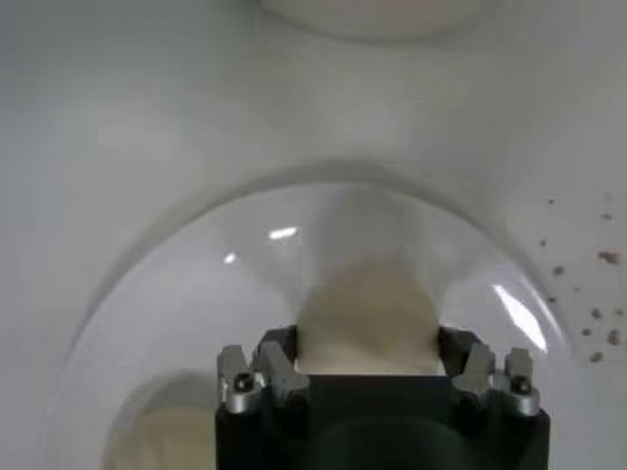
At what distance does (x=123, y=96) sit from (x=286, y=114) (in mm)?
111

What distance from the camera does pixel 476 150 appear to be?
294 mm

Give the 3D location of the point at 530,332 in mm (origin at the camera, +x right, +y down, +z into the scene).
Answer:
(144, 65, 265)

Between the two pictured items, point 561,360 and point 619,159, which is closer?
point 561,360

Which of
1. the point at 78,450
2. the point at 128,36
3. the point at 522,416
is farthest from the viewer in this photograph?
the point at 128,36

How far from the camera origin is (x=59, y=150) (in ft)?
0.947

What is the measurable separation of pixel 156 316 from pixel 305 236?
0.102 meters

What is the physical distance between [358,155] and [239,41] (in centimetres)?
11.7

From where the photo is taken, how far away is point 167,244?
0.846ft

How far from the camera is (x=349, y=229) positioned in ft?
0.882

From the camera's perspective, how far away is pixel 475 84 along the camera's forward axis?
0.300 m

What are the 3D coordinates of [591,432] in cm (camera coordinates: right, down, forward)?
(19.0, 13.4, 26.7)

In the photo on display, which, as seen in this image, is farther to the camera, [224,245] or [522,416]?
[224,245]

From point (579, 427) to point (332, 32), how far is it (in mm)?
322

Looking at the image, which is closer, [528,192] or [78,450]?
[78,450]

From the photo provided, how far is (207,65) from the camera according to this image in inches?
11.73

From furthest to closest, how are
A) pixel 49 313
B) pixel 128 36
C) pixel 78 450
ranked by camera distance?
pixel 128 36, pixel 49 313, pixel 78 450

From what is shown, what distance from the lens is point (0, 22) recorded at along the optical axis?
11.82 inches

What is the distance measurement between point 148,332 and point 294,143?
152mm

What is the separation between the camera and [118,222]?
28.3 centimetres

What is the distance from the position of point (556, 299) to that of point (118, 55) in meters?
0.349

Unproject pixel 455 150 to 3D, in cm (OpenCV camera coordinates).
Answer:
(10.2, -6.1, 29.4)

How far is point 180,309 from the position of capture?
0.262 metres
